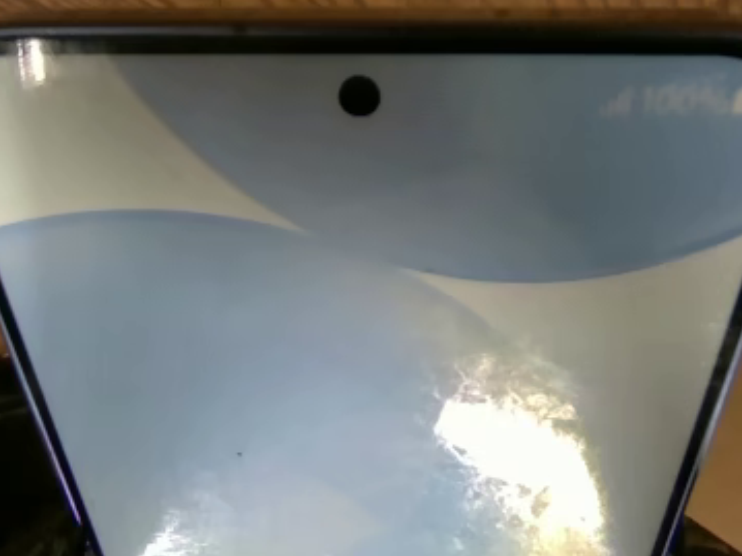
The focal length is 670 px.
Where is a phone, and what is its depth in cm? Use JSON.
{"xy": [375, 249], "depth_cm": 6.8}
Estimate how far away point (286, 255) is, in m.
0.068
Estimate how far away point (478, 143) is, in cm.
6.2
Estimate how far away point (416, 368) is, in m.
0.075
